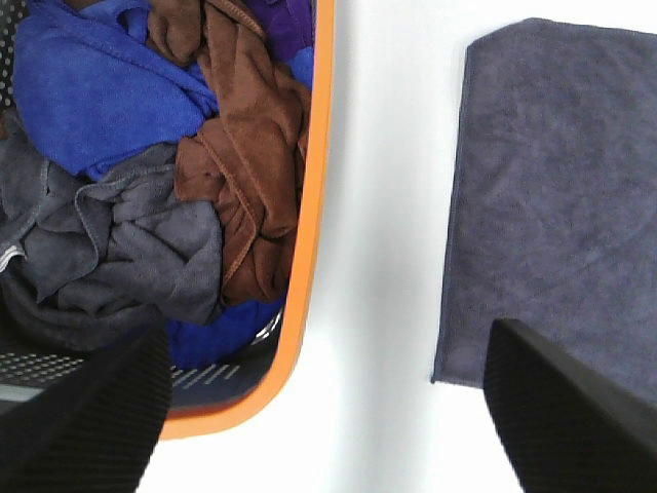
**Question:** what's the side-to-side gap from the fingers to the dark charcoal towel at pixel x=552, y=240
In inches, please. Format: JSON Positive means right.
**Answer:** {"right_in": 8}

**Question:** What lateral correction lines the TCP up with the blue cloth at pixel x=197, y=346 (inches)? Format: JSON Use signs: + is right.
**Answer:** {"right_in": -4}

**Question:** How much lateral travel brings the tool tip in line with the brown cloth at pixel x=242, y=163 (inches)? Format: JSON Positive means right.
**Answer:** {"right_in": -2}

